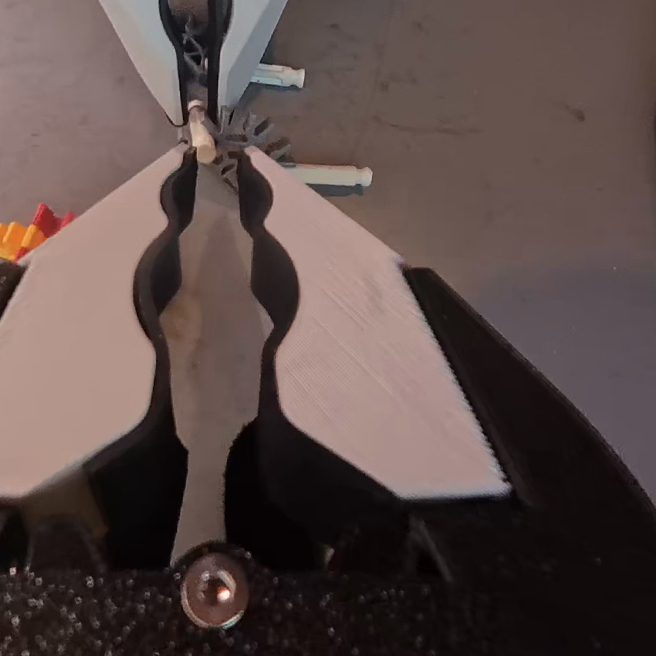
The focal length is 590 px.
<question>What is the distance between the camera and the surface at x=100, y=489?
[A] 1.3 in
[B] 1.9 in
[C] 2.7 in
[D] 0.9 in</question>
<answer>C</answer>
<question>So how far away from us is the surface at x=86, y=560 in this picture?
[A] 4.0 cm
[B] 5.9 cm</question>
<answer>B</answer>
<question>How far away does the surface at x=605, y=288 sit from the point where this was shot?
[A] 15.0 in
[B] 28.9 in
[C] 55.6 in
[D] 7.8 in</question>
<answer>D</answer>
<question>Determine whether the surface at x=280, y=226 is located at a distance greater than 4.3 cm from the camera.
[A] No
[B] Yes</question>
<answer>B</answer>
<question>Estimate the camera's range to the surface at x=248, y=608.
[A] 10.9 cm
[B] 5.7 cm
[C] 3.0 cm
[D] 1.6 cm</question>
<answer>B</answer>
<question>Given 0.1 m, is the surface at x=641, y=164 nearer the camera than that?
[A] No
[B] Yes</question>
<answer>A</answer>
